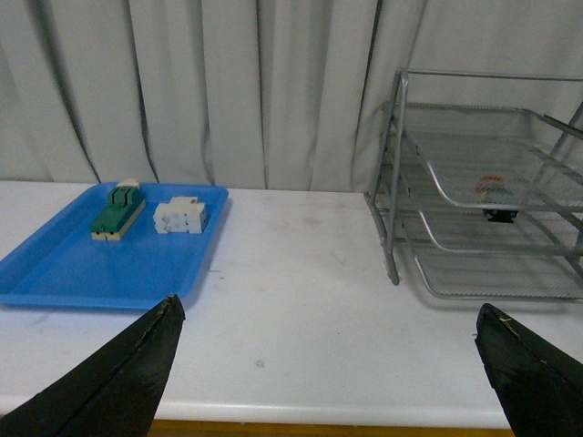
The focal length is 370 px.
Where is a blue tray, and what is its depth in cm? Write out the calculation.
Pixel: (59, 268)
Endpoints: (21, 244), (209, 247)
Span in pixels = √((209 − 21)² + (247 − 244)²) = 188 px
True span ≈ 26.6 cm
Distance = focal length × true span / span in pixels = 370 × 26.6 / 188 = 52.4 cm
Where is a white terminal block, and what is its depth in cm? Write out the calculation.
Pixel: (183, 214)
Endpoints: (154, 215), (206, 214)
Span in pixels = √((206 − 154)² + (215 − 214)²) = 52 px
True span ≈ 8.3 cm
Distance = focal length × true span / span in pixels = 370 × 8.3 / 52 = 59.1 cm
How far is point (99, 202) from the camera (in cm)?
67.6
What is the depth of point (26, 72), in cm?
60.7
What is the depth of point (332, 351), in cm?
40.5
